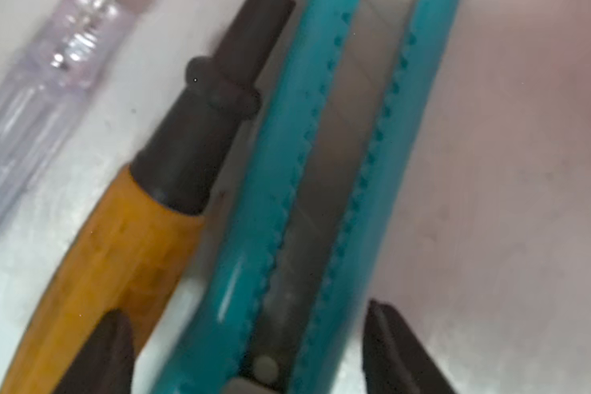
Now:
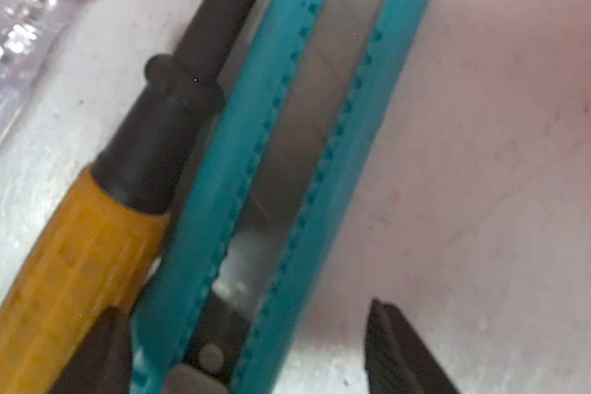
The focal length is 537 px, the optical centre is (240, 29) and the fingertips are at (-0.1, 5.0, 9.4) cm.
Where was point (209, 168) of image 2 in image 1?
[254, 177]
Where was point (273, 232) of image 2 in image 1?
[319, 240]
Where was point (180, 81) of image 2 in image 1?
[219, 84]
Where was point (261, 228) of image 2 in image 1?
[306, 236]
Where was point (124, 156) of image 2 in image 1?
[162, 156]
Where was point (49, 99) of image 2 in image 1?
[102, 106]
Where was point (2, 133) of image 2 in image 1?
[58, 140]
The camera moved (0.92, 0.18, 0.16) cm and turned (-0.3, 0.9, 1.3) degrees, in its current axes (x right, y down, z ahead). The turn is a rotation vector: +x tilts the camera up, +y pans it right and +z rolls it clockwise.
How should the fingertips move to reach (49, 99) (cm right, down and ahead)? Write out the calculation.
Match in image 1: (102, 106)
Lens distortion: small
Corrected for the turn = (102, 106) rotated by (0.3, -0.9, -1.3) degrees = (95, 107)
Disparity in x = 95 - 49 = 46 px
Pixels from centre = 95 - 240 = -145 px
Depth = (focal length * move right - pixels from centre * move ahead) / disparity = (537 * 0.92 - (-145) * 0.16) / 46 = (494.04 - (-23.2)) / 46 = 517.24 / 46 = 11.2 cm
Right of the camera = (x - centre x) * depth / focal length = (49 - 240) * 11.2 / 537 = -4.0 cm
Down from the camera = (y - centre y) * depth / focal length = (99 - 29) * 11.2 / 537 = 1.5 cm
From the fingertips = (right, down, depth) - fingertips = (-4.0, 1.5, 11.2) - (-0.1, 5.0, 9.4) = (-3.9, -3.5, 1.8) cm
Between the fingers? no
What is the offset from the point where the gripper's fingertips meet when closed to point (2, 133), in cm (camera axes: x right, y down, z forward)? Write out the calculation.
Match in image 1: (58, 140)
Lens distortion: small
Corrected for the turn = (58, 140) rotated by (0.3, -0.9, -1.3) degrees = (51, 142)
Disparity in x = 51 - 2 = 49 px
Pixels from centre = 51 - 240 = -189 px
Depth = (focal length * move right - pixels from centre * move ahead) / disparity = (537 * 0.92 - (-189) * 0.16) / 49 = (494.04 - (-30.24)) / 49 = 524.28 / 49 = 10.7 cm
Right of the camera: about -4.7 cm
Down from the camera: about 1.9 cm
From the fingertips = (right, down, depth) - fingertips = (-4.7, 1.9, 10.7) - (-0.1, 5.0, 9.4) = (-4.6, -3.1, 1.3) cm
Between the fingers? no
